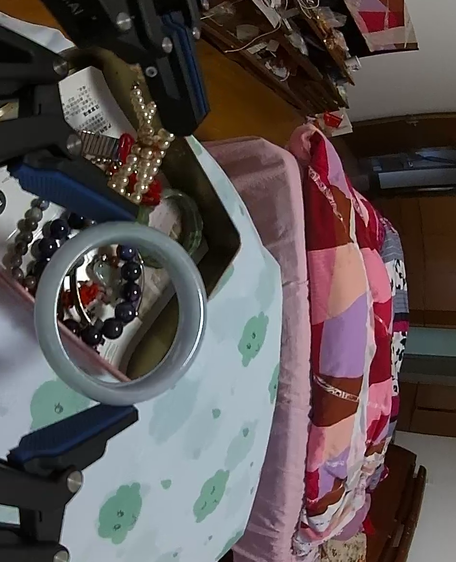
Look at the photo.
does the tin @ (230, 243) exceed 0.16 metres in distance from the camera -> Yes.
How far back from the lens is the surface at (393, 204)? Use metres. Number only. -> 2.76
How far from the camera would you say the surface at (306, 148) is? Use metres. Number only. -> 0.81
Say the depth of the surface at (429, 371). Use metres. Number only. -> 2.65
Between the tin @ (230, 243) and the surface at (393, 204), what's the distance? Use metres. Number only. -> 3.19
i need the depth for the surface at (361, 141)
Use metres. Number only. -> 3.13
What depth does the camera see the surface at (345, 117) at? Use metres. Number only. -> 2.42
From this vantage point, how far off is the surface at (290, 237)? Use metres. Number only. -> 0.78
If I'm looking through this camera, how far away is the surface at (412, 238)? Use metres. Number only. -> 2.66
